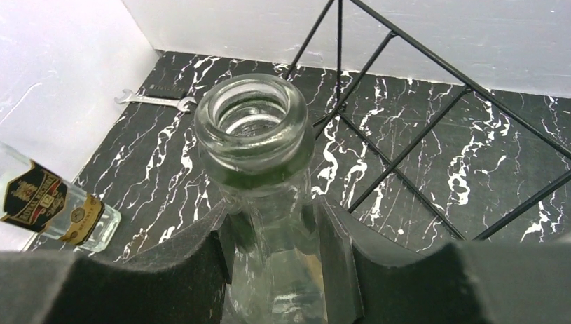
Can you tell how far pixel (214, 230) is from the camera? About 9.8 centimeters
How far off is pixel (354, 141) from pixel (494, 70)? About 22.4 centimeters
Is the separation between pixel (119, 99) and the camera under 30 centimeters? Reply YES or NO. NO
Which of pixel (102, 87) or pixel (354, 141) is the shorter distance from the camera? Pixel (354, 141)
How far is pixel (73, 280) from where the picture was taken? About 3.8 centimeters
